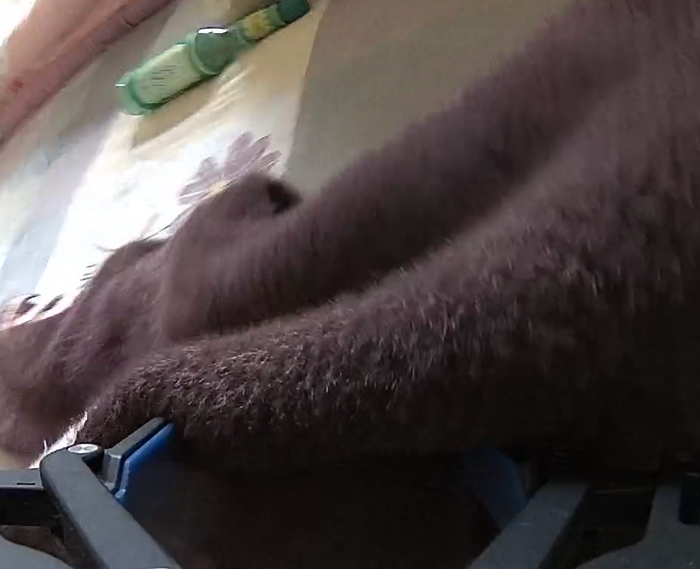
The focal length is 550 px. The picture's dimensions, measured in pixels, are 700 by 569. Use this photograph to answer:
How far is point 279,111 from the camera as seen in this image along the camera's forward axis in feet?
1.221

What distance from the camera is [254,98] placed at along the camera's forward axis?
40.7 centimetres

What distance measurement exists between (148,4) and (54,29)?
0.760 feet

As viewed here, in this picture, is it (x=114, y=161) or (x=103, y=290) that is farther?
(x=114, y=161)

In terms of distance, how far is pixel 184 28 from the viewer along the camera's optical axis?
2.026ft

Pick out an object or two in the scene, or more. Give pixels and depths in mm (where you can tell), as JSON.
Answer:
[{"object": "green bottle", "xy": [187, 65], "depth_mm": 482}, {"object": "sweater", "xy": [570, 242]}]

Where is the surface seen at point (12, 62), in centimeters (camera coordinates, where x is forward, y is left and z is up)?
(92.7, 68.4, 45.7)

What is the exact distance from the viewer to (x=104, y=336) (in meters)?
0.301

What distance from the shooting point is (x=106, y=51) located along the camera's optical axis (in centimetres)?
86.0

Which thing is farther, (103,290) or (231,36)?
(231,36)

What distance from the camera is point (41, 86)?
992mm

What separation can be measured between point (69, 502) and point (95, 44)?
3.295 feet

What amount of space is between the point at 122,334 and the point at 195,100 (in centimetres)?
27.2

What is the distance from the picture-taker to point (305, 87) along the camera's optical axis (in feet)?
1.204

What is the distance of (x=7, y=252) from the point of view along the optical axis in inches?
26.76

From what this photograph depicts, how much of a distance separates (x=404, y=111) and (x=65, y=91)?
3.038 ft

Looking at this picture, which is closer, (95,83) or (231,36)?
(231,36)

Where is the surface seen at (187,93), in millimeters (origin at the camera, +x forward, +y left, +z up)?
(502, 155, 184)
